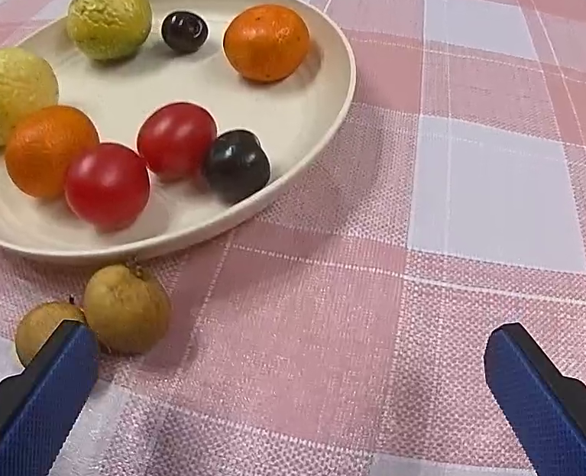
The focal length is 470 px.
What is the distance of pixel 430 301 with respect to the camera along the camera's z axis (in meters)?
0.15

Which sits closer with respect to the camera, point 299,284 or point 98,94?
point 299,284

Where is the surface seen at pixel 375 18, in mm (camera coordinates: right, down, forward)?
(51, -134, 263)

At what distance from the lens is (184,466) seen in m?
0.12

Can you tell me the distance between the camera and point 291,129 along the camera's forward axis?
198 millimetres

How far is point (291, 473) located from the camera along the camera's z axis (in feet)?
0.40

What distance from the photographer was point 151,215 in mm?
173

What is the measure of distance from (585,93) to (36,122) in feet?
0.90

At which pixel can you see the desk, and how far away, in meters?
[500,145], 0.195 meters

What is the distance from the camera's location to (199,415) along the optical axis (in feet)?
0.43

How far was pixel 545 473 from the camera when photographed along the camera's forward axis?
7.4 centimetres

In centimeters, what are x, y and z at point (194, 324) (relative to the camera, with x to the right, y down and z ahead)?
(-3.2, 2.9, 15.1)

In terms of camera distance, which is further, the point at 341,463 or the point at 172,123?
the point at 172,123

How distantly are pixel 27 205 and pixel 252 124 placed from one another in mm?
107

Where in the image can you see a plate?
(317, 122)

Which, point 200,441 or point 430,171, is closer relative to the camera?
point 200,441

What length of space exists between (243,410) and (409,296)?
2.58 inches

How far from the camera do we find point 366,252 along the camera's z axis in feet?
0.54

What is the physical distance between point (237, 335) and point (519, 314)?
0.10 metres
